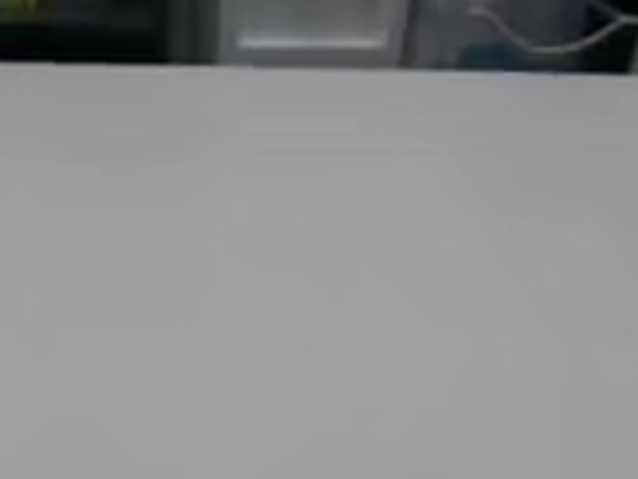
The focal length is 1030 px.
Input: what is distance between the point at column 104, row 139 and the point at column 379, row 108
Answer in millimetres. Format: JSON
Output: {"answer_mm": 151}
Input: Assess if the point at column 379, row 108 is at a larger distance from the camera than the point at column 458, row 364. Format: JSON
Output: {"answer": true}
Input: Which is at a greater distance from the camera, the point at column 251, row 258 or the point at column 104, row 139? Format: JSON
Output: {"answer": "point at column 104, row 139"}
